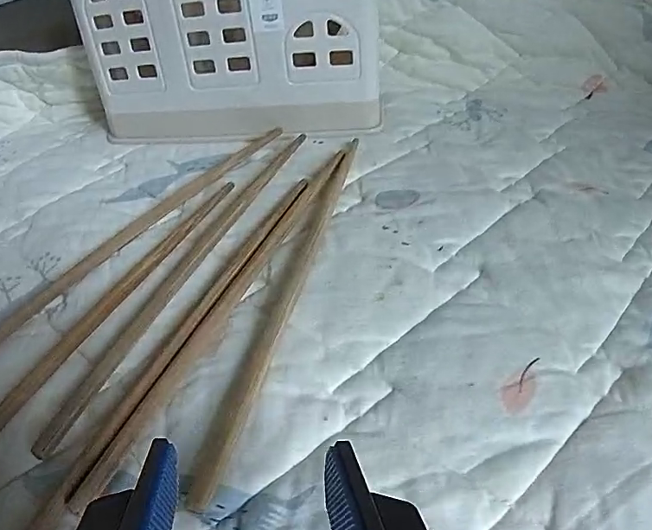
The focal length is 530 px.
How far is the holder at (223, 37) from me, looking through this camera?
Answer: 0.294 meters.
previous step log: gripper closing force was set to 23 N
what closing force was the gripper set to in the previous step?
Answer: The gripper closing force was set to 23 N.
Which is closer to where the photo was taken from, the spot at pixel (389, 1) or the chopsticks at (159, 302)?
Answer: The chopsticks at (159, 302).
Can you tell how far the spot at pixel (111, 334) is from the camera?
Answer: 0.211 meters.
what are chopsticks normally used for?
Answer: picking up food
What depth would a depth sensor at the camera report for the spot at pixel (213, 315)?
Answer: 0.213 meters.
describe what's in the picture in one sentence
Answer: Several wooden chopsticks lie on a quilted, patterned white cloth in front of a white plastic holder with cutout holes, with two blue-and-black gripper tips at the bottom edge.
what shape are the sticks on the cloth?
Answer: long, thin and tapered
